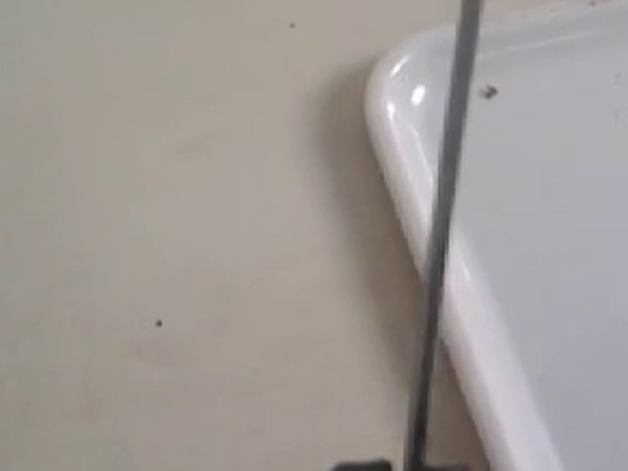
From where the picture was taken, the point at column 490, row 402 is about 27.1 centimetres away.
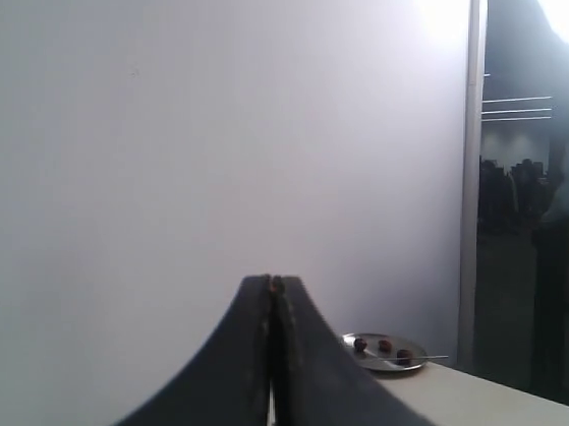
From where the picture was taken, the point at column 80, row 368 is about 59.8 centimetres away.
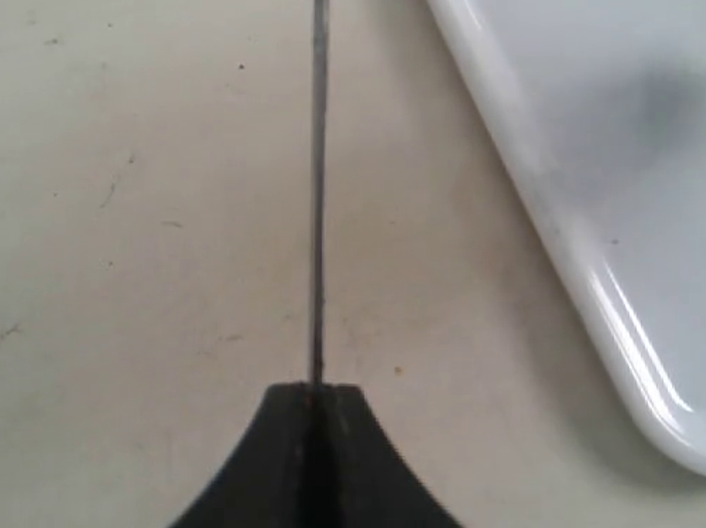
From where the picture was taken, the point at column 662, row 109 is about 24.7 centimetres away.
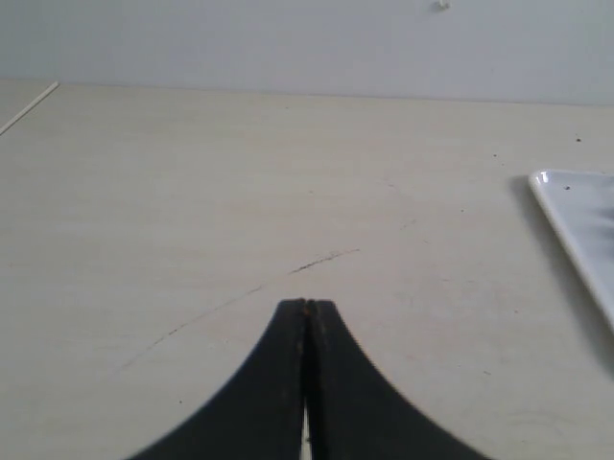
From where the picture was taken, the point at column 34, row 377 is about 29.6 centimetres away.
